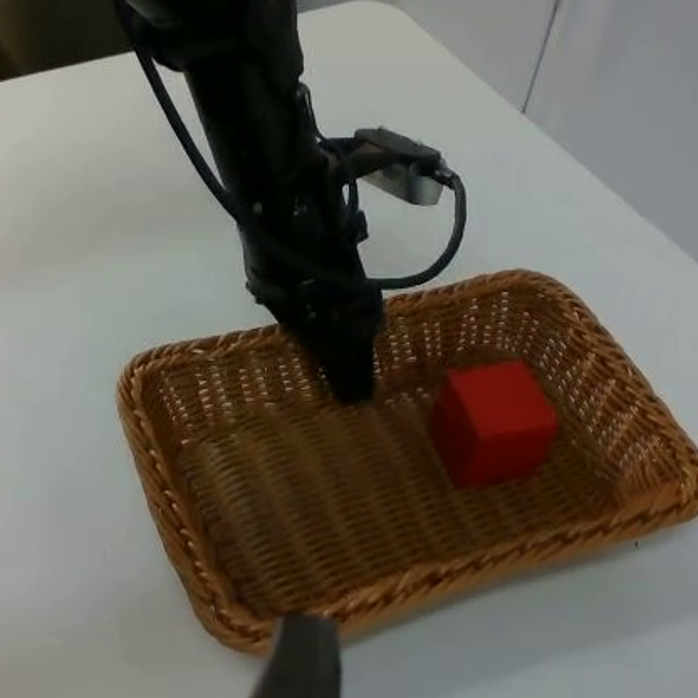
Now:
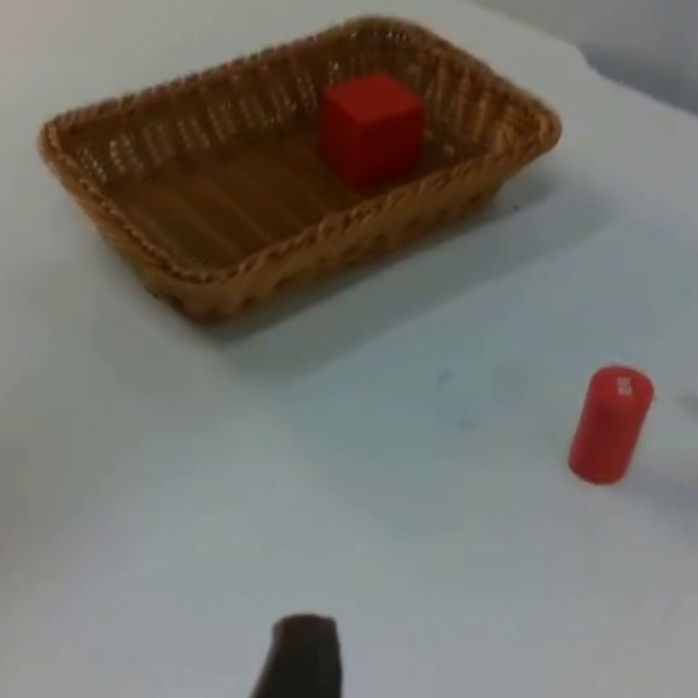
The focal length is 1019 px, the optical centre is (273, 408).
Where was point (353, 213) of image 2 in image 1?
[442, 571]
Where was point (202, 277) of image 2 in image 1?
[251, 630]
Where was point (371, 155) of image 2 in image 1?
[484, 462]
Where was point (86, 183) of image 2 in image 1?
[155, 457]
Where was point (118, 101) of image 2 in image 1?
[216, 340]
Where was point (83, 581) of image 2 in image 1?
out of view
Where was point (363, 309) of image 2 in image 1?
[432, 654]
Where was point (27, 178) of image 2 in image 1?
[108, 374]
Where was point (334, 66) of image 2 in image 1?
[470, 319]
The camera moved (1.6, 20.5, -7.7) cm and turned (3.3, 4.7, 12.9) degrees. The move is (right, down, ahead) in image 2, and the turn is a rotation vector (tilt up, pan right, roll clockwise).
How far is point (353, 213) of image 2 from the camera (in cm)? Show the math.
Same point in image 1: (442, 571)
Lens distortion: small
Without the rotation = (442, 571) rotated by (-3.3, -4.7, -12.9) degrees = (397, 596)
Parallax in y = 596 - 213 = 383 px
Pixels from centre = 596 - 408 = 188 px
Depth = (focal length × move down - pixels from centre × move ahead) / parallax = (1019 × 20.5 - 188 × (-7.7)) / 383 = (20889.5 - (-1447.6)) / 383 = 22337.1 / 383 = 58.3 cm
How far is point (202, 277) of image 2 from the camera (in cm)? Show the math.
Same point in image 1: (251, 630)
Lens distortion: small
Without the rotation = (251, 630) rotated by (-3.3, -4.7, -12.9) degrees = (225, 701)
Parallax in y = 701 - 277 = 424 px
Pixels from centre = 701 - 408 = 293 px
Depth = (focal length × move down - pixels from centre × move ahead) / parallax = (1019 × 20.5 - 293 × (-7.7)) / 424 = (20889.5 - (-2256.1)) / 424 = 23145.6 / 424 = 54.6 cm
